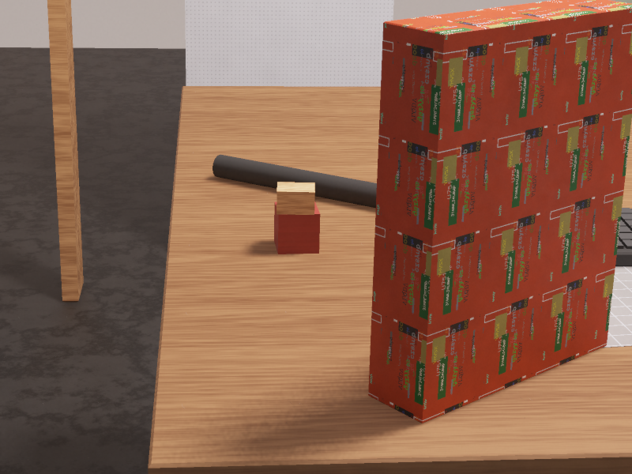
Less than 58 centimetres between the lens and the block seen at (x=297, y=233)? no
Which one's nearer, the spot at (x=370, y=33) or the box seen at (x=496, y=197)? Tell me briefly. The box seen at (x=496, y=197) is in front.
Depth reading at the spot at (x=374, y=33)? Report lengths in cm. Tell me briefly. 276.6 centimetres from the camera.
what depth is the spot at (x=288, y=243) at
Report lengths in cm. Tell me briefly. It's roughly 110.2 centimetres from the lens.
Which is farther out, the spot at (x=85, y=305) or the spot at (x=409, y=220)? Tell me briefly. The spot at (x=85, y=305) is further.
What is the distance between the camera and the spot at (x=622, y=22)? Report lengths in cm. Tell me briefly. Close to 83.1 centimetres.
